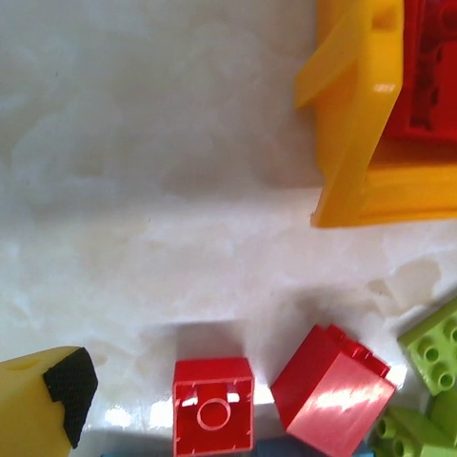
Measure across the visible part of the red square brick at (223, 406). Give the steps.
True size: about 3.1 cm
Edge pixels: (173, 407), (253, 406)
Size in the image = sqrt((253 - 173)^2 + (407 - 406)^2) = 80 px
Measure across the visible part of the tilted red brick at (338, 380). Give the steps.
True size: about 4.4 cm
Edge pixels: (298, 438), (363, 347)
Size in the image = sqrt((363 - 298)^2 + (438 - 347)^2) = 112 px
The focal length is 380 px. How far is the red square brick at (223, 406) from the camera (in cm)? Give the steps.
Distance = focal length * true size / size in the image = 380 * 3.1 / 80 = 14.7 cm
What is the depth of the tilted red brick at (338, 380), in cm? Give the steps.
Distance = focal length * true size / size in the image = 380 * 4.4 / 112 = 14.9 cm
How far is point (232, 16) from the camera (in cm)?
15.7
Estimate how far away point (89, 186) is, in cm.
15.2
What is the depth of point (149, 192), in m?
0.157
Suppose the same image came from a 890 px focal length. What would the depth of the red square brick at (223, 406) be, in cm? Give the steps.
Distance = focal length * true size / size in the image = 890 * 3.1 / 80 = 34.5 cm
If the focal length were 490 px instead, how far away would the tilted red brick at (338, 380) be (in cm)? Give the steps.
Distance = focal length * true size / size in the image = 490 * 4.4 / 112 = 19.2 cm
